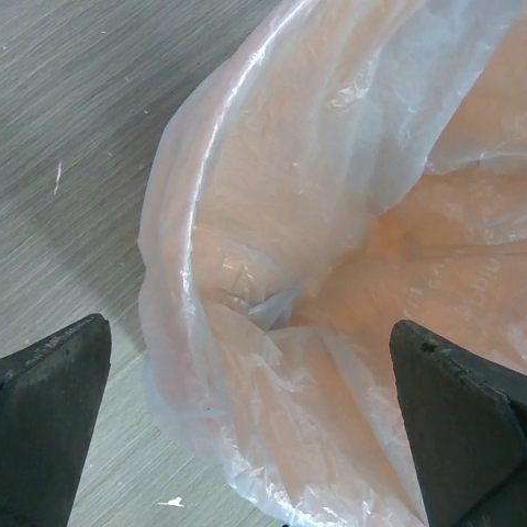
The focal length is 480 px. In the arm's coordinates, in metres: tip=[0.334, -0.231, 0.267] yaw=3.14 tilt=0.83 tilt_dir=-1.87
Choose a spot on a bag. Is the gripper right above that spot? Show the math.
Bag: pixel (290, 258)
Where the gripper would land: (160, 262)
Error right in the picture ≈ 0.101 m
Error up in the picture ≈ 0.002 m
Picture right, in the arm's axes = (cos(yaw), sin(yaw)) = (cos(3.14), sin(3.14)) = (-1.000, 0.002)
Picture up, in the arm's axes = (-sin(yaw), cos(yaw)) = (-0.002, -1.000)
Move = error right × picture right + error up × picture up = 0.101 × (-1.000, 0.002) + 0.002 × (-0.002, -1.000) = (-0.101, -0.002) m
New position = tip + move = (0.334, -0.231) + (-0.101, -0.002) = (0.233, -0.233) m
Distance to move = √((-0.101)² + (-0.002)²) = 0.101 m
Lined up (within 0.02 m)? 0.101 ≥ 0.02, so no
